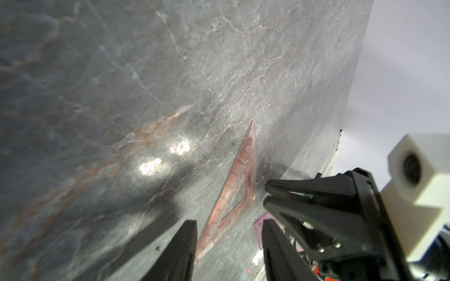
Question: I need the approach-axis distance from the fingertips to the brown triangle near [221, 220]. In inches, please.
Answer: Roughly 1.1 inches ahead of the tips.

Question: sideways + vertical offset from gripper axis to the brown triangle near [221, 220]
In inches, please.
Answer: The gripper should go 0.2 inches left and 1.3 inches down.

